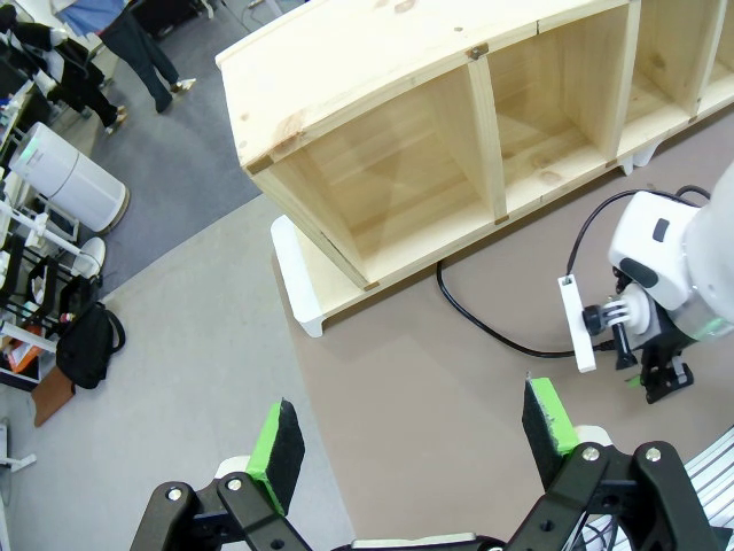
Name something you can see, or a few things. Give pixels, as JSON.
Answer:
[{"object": "cable", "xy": [477, 323]}]

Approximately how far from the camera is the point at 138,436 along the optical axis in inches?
65.53

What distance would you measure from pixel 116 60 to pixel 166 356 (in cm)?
399.6

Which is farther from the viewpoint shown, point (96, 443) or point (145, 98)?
point (145, 98)

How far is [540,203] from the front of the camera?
20.18 inches

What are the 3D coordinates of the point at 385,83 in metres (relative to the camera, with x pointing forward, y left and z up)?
(0.298, -0.015, 0.154)

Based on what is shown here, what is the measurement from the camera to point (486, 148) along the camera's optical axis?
39.5cm

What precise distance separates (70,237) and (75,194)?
0.47m

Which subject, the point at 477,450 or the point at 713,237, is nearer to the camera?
the point at 713,237

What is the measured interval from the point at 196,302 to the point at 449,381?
5.163 feet

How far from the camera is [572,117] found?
0.51m

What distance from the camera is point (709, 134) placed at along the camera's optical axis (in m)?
0.50

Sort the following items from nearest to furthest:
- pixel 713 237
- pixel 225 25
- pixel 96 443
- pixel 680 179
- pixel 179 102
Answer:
pixel 713 237
pixel 680 179
pixel 96 443
pixel 179 102
pixel 225 25

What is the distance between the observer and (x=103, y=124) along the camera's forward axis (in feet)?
9.35

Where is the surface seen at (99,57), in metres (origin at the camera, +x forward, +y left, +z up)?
(4.023, 3.470, 2.899)

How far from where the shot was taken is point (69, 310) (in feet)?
6.81

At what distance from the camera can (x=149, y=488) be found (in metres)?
1.55

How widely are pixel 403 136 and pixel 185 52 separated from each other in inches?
131.44
